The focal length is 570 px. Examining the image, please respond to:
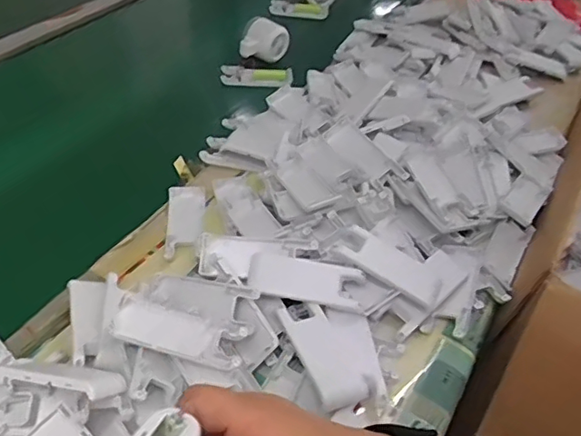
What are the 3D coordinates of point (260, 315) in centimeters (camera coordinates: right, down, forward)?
(-2.6, 8.3, 48.1)

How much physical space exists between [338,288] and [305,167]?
0.539 ft

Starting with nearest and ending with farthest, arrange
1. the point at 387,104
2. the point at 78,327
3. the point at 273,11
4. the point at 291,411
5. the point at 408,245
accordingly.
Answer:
the point at 291,411, the point at 78,327, the point at 408,245, the point at 387,104, the point at 273,11

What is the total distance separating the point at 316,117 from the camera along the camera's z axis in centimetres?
70.2

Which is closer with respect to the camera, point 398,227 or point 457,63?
point 398,227

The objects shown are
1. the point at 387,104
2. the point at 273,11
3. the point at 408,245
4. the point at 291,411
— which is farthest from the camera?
the point at 273,11

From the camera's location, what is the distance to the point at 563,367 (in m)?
0.482

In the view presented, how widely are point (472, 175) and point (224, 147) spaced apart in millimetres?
284

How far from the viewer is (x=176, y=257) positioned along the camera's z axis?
1.816 ft

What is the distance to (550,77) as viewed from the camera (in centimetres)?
86.2

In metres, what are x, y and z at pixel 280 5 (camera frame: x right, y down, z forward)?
(-0.017, -0.376, 1.007)

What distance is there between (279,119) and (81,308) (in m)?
0.337

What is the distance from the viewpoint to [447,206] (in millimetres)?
588

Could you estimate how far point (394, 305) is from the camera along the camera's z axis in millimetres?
519

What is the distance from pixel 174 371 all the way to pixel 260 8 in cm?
80.1

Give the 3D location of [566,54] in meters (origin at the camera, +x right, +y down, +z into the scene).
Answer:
(0.437, -0.258, 0.899)

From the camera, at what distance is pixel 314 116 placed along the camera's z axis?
701 millimetres

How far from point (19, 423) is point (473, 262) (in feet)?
1.372

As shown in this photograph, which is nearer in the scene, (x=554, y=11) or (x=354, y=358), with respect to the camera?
(x=354, y=358)

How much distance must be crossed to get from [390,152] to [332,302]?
0.213m

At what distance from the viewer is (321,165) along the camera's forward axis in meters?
0.621

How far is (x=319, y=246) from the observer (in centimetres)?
54.4
